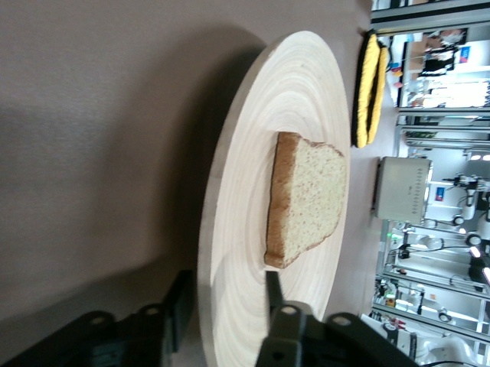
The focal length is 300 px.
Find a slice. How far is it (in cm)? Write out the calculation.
Pixel: (310, 171)
Endpoints: (298, 255), (314, 142)
Apparent span = √((314 − 298)² + (255 − 142)²) = 114 px
True span ≈ 10.6 cm
Depth = focal length × true span ÷ apparent span = 300 × 10.6 ÷ 114 = 27.9 cm
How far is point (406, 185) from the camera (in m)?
1.096
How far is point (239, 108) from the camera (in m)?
0.156
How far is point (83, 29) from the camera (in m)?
0.119
